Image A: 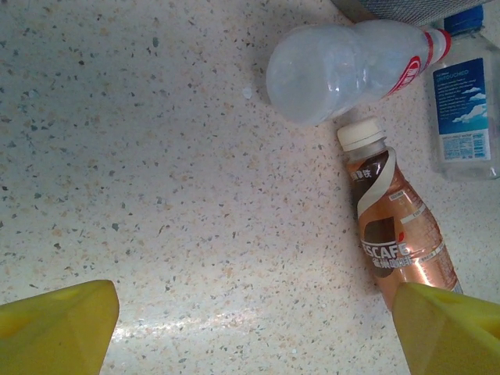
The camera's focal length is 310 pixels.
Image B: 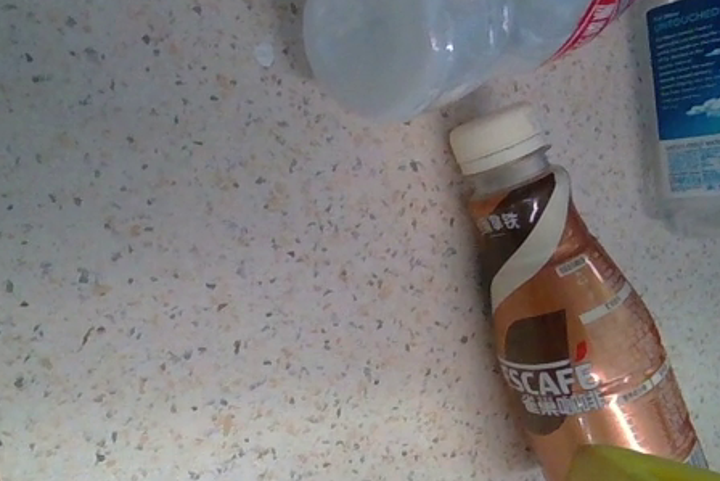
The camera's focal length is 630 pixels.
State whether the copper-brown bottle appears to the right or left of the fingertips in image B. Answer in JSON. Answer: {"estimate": "right"}
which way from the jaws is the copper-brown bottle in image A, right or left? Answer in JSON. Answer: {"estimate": "right"}
